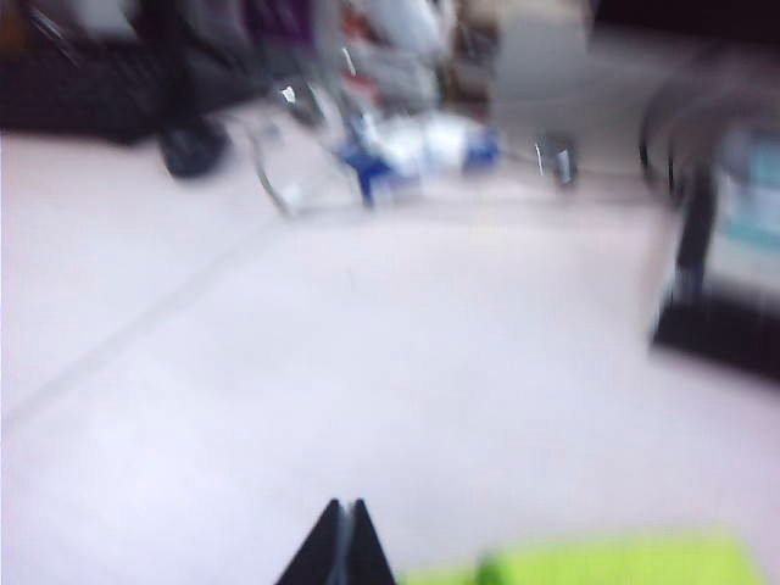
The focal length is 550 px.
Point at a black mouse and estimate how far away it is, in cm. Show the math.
Position in the image: (193, 146)
Edges: (165, 159), (225, 137)
Span in the image = sqrt((225 - 165)**2 + (159 - 137)**2) = 64 px
Physical span ~ 6.6 cm
Distance from the camera = focal length * physical span / span in the image = 550 * 6.6 / 64 = 56.7 cm
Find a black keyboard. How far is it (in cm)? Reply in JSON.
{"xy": [115, 90], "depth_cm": 64.7}
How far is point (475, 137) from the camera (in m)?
0.618
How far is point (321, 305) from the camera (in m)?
0.427
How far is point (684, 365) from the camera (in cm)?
38.9
